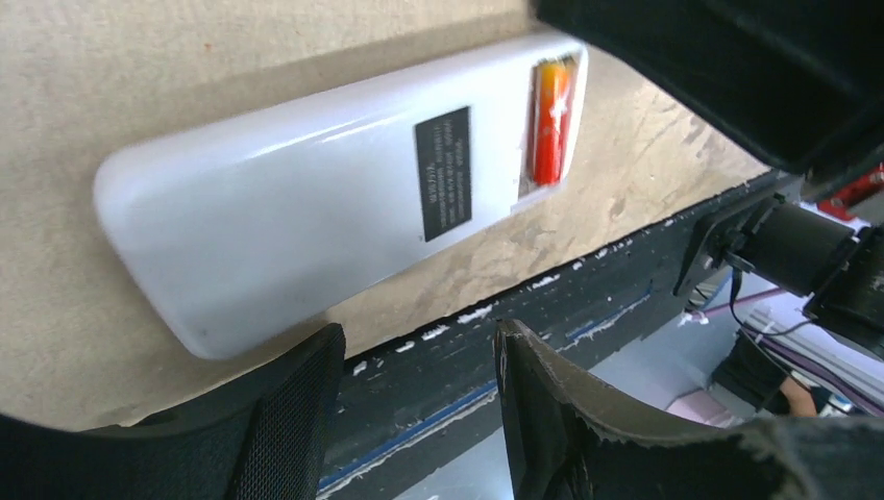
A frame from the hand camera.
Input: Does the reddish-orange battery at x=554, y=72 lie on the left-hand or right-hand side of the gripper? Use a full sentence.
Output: Aligning the TCP with the reddish-orange battery at x=554, y=72 requires a shift to the right.
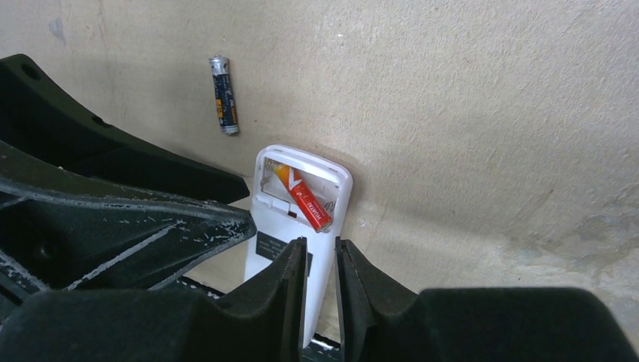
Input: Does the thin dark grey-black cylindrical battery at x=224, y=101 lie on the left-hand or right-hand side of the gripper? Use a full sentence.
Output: Aligning the TCP with the thin dark grey-black cylindrical battery at x=224, y=101 requires a shift to the left.
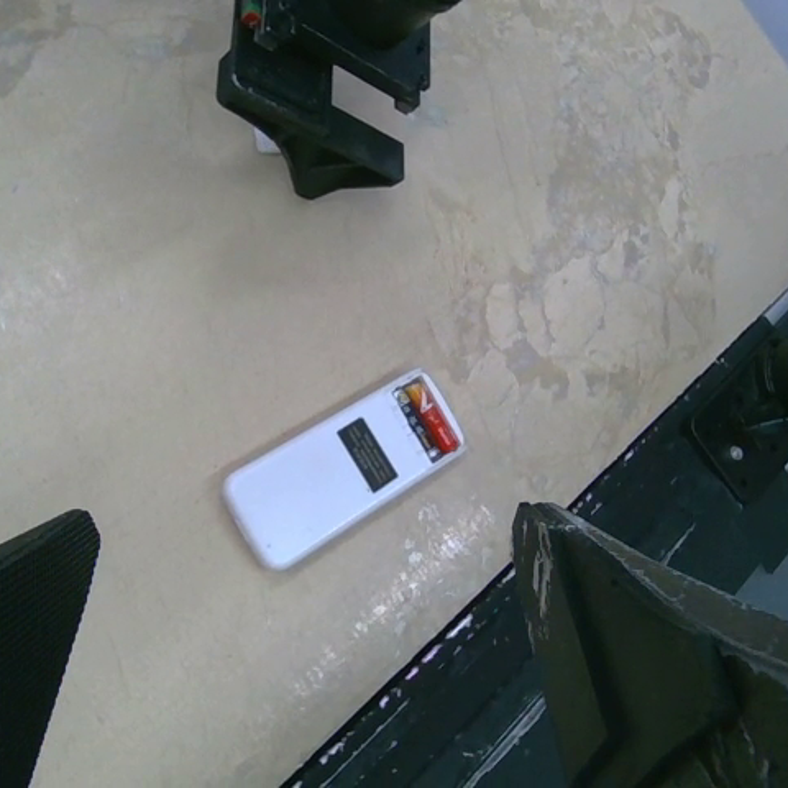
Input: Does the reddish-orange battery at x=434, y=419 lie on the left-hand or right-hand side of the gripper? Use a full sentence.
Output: Aligning the TCP with the reddish-orange battery at x=434, y=419 requires a shift to the right.
